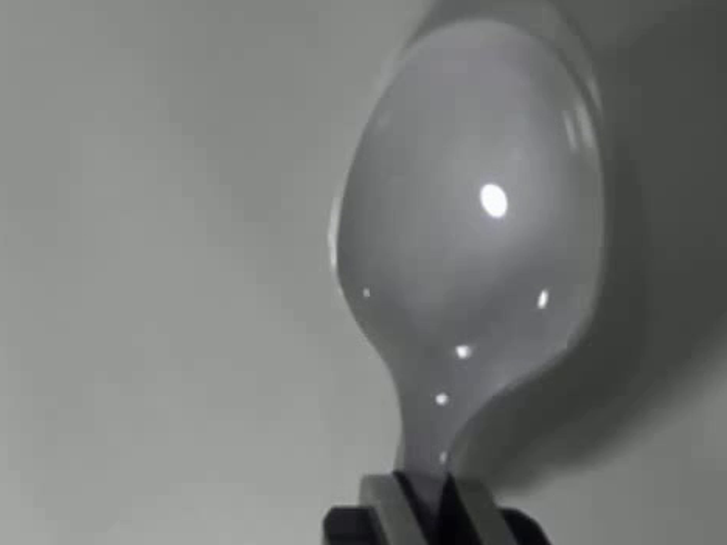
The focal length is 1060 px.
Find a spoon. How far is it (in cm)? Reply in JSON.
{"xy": [469, 208], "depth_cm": 16.0}
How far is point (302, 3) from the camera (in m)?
0.159
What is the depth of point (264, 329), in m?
0.180
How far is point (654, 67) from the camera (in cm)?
14.5
